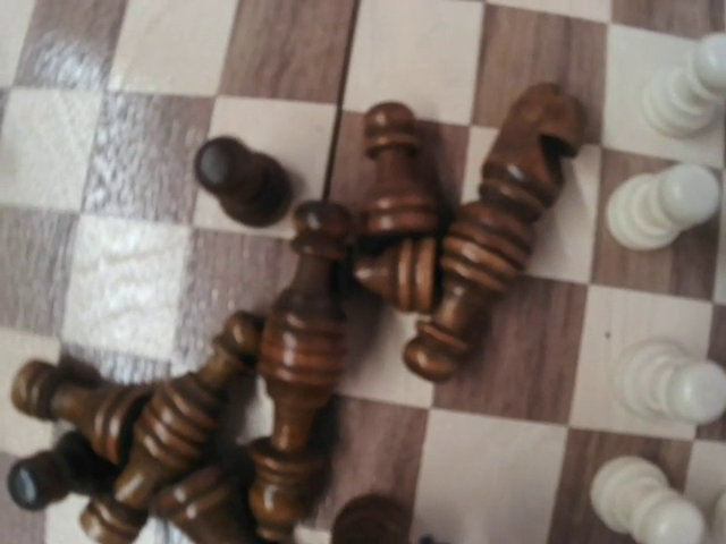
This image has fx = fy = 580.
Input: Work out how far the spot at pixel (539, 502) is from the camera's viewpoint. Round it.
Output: 0.12m
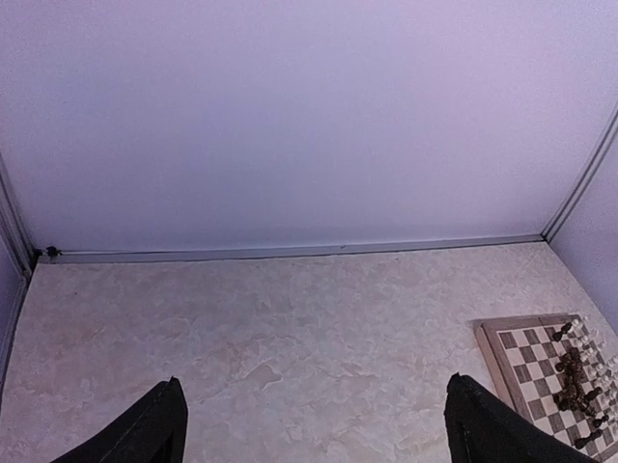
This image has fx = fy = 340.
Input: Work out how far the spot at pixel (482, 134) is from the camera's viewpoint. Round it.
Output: 0.52m
